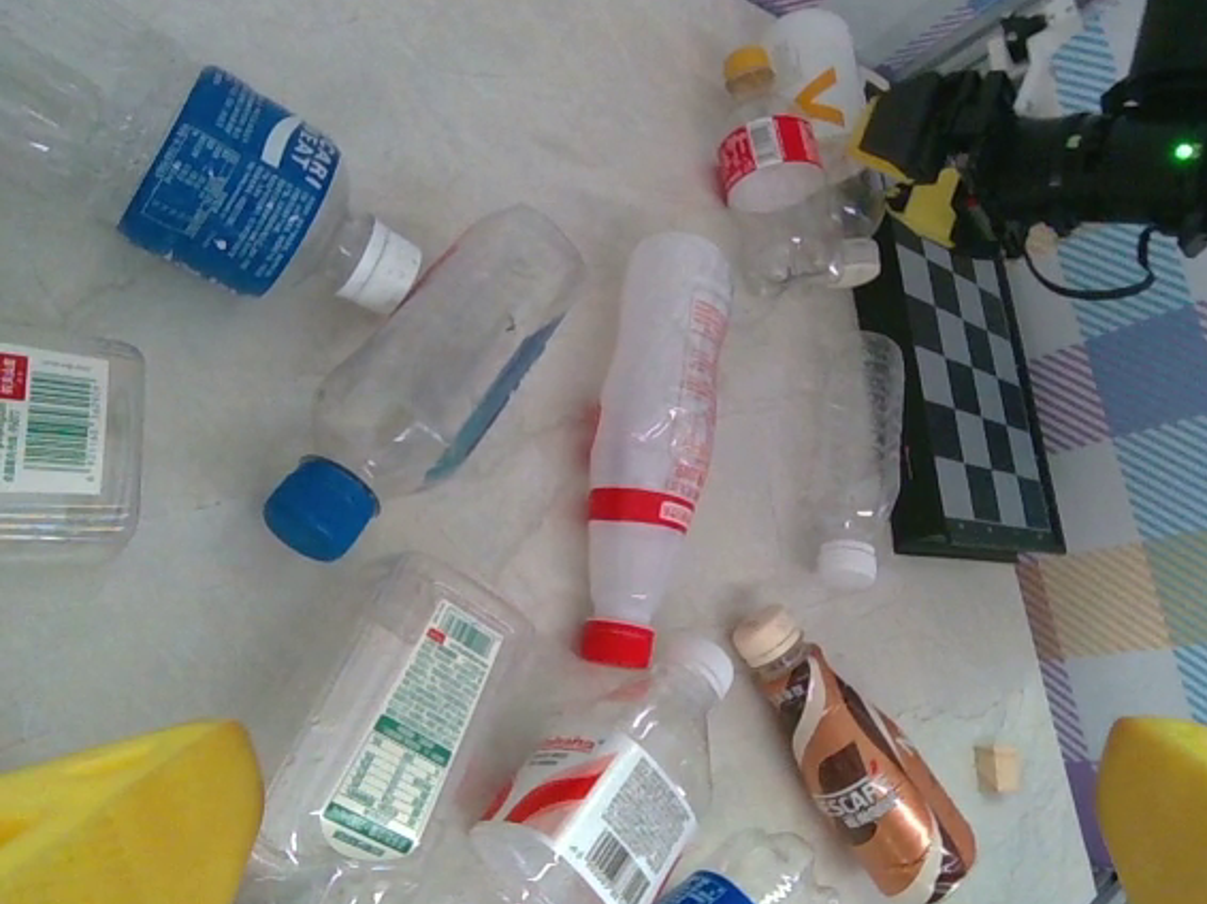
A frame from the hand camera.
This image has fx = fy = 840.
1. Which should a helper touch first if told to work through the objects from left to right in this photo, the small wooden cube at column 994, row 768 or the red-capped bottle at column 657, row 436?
The red-capped bottle.
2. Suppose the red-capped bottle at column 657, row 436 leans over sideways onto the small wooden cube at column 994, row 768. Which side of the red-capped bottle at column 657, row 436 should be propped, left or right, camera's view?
Right.
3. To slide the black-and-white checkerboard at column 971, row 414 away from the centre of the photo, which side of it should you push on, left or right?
Left.
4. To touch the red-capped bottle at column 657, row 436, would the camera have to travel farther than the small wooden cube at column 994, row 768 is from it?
No.
